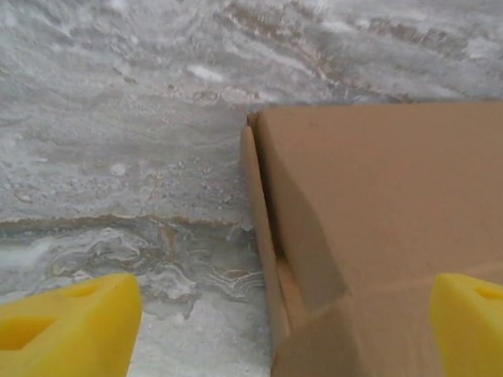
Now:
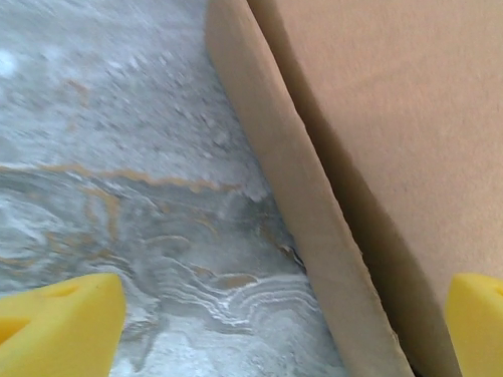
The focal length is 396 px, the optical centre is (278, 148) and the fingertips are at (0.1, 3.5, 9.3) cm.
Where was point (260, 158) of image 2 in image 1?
[251, 208]
